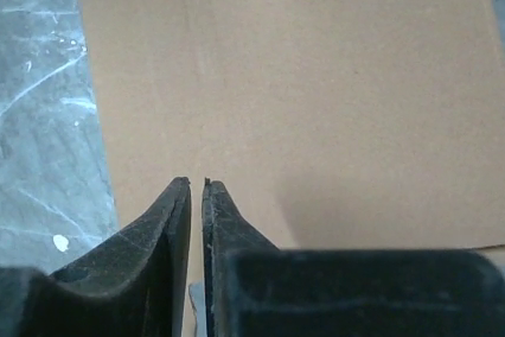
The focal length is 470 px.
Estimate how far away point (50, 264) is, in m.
0.270
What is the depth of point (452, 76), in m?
0.164
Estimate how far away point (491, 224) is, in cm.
16.2
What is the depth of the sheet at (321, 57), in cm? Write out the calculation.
True size ≈ 16.1 cm
Edge pixels: (96, 97), (496, 27)
Size in pixels = √((496 - 96)² + (97 - 27)²) = 406 px
Distance from the camera = focal length · true size / size in pixels = 470 · 16.1 / 406 = 18.6 cm
